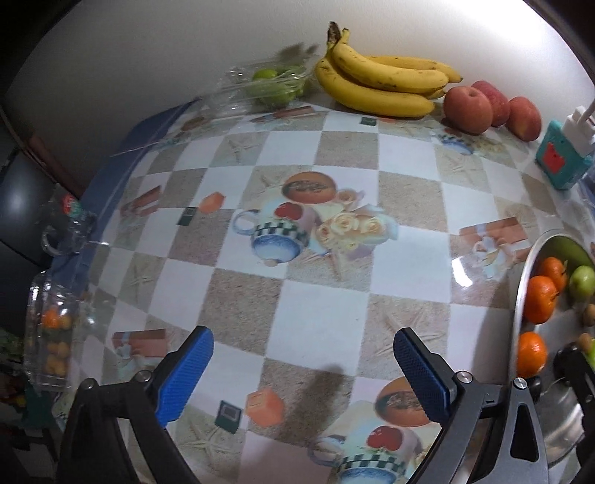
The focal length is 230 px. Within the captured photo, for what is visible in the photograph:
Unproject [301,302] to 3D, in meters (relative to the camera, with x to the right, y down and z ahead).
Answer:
(0.000, 0.030, 0.171)

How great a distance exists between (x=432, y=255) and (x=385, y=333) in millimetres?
75

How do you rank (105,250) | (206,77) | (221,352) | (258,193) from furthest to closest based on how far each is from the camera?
(206,77)
(105,250)
(258,193)
(221,352)

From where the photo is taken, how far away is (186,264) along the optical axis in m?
0.203

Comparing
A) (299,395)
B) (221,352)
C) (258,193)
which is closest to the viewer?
(299,395)

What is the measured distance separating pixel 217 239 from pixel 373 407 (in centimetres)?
19.5

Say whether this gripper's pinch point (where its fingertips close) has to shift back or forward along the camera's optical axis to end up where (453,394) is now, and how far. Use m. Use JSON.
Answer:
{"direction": "back", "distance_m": 0.074}

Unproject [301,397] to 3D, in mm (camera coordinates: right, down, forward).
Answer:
(0, 95, 142)

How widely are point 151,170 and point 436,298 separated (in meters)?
0.404

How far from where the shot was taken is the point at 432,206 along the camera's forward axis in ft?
0.595

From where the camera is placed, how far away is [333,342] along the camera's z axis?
0.507 feet

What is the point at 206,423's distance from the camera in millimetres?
140

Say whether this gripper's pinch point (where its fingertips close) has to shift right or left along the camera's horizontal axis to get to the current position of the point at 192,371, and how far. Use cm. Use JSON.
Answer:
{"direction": "left", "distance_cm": 4.7}

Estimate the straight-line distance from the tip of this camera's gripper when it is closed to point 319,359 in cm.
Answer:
4.2

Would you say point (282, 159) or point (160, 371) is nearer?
point (160, 371)

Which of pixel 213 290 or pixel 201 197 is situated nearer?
pixel 213 290

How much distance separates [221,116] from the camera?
31.4 centimetres

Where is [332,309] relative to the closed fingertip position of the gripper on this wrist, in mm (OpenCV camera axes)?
(23, 0, 34)

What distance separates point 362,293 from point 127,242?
28.9 centimetres

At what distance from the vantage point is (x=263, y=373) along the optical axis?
153mm

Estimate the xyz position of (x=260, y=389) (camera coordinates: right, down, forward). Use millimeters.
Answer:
(-30, 94, 148)

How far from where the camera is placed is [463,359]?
128 mm

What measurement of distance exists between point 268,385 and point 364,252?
12.6 cm

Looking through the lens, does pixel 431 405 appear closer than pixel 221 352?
Yes

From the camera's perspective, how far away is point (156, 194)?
260 mm

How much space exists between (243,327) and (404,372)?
4.83 inches

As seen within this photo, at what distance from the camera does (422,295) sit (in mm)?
155
